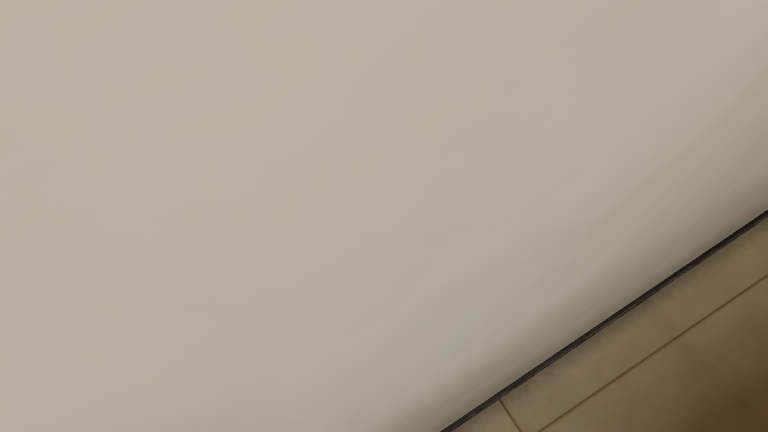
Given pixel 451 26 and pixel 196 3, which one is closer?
pixel 196 3

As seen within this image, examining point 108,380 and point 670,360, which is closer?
point 108,380

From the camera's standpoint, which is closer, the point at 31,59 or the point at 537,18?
the point at 31,59

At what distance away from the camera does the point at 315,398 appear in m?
0.537

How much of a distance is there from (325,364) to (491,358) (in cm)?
56.0

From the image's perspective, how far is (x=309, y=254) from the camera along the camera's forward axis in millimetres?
300

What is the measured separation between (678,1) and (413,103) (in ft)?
0.649

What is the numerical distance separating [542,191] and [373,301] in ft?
0.588

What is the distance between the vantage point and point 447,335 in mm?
628

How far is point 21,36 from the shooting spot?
13.4cm

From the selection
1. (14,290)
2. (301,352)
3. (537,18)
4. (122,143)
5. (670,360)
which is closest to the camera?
(122,143)

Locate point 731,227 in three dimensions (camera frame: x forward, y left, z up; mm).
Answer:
(1363, -1004, -33)

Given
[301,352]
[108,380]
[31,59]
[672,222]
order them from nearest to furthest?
[31,59]
[108,380]
[301,352]
[672,222]

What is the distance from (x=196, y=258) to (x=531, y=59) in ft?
0.699

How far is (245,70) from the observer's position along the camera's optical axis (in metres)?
0.179

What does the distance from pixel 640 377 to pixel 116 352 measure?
5.223 ft

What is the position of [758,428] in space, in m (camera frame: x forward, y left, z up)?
(1.348, -1.070, -0.607)

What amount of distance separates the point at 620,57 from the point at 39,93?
321mm

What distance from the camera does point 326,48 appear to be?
19.0 cm

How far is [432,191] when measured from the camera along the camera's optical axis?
32.0 cm

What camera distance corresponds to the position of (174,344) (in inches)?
11.73

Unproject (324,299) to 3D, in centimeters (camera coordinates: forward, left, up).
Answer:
(35.9, 4.5, -6.4)

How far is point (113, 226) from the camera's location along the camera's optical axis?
202 mm
